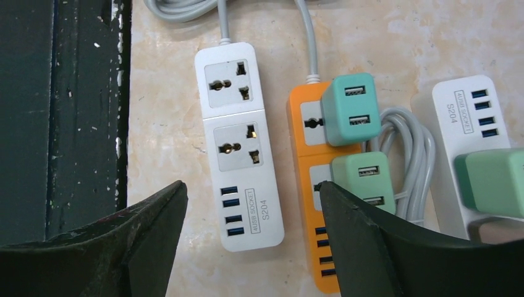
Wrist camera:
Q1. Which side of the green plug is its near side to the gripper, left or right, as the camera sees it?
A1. Left.

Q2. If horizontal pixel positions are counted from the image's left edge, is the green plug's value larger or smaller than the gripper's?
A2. Larger.

